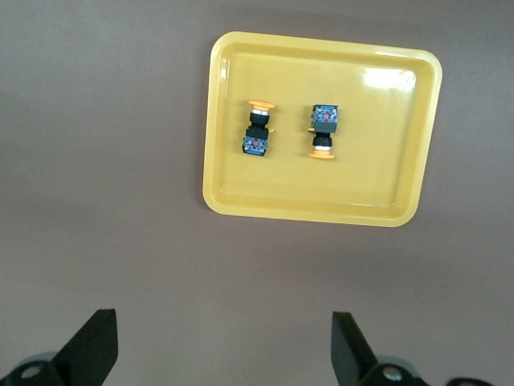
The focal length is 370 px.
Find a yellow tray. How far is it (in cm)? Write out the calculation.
Location: (222, 148)
Endpoints: (206, 121), (430, 139)
Span in the image = sqrt((430 - 206)^2 + (139 - 121)^2) = 225 px
Actual span: about 33.7 cm
Distance = focal length * actual span / span in the image = 370 * 33.7 / 225 = 55.4 cm
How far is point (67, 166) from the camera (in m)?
0.568
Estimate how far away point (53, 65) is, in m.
0.535
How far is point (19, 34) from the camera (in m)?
0.525
